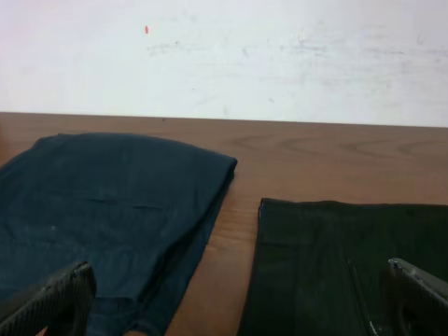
Prompt: So is the navy garment located at 103,199 left of the fingers, or right of them?
Response: Left

Prompt: What is the projected distance from the fingertips to the dark cloth located at 329,242 along the approach direction?
Response: Roughly 0.181 m

Prompt: Which way is the dark cloth located at 329,242 from the gripper, left or right?
Response: Right

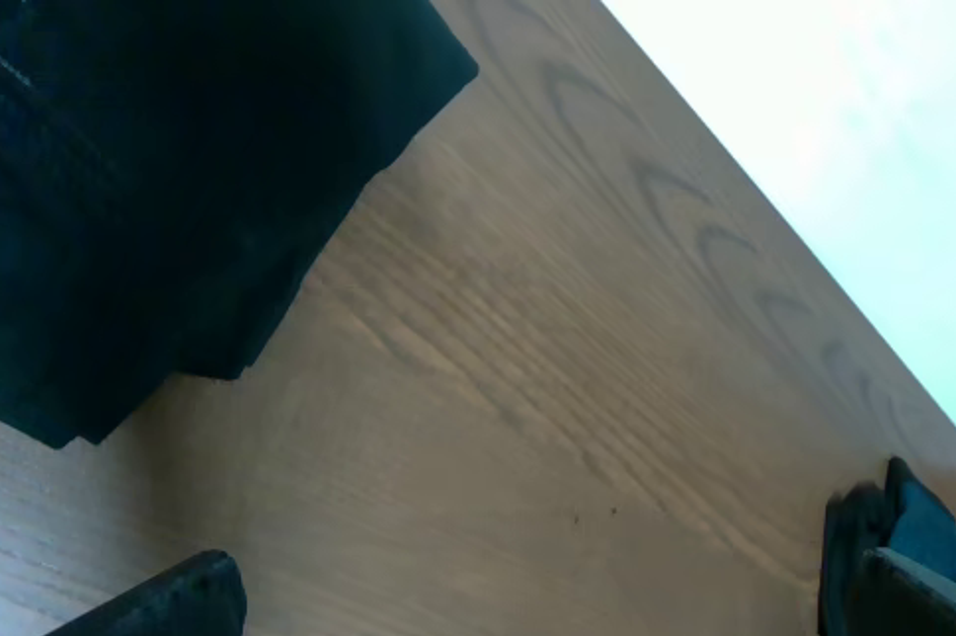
Prompt: So is the dark cloth located at 155,137 left of the fingers, or right of them?
Response: Left

Prompt: What is the projected distance from the fingertips to the dark cloth located at 155,137 along the approach direction?
Response: Roughly 0.181 m

